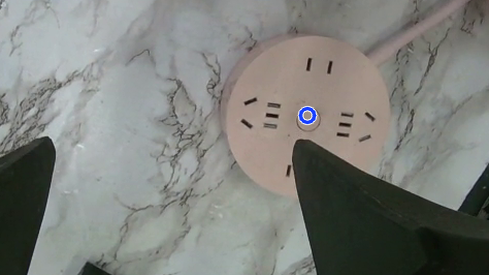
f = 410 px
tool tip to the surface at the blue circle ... 0.121 m.
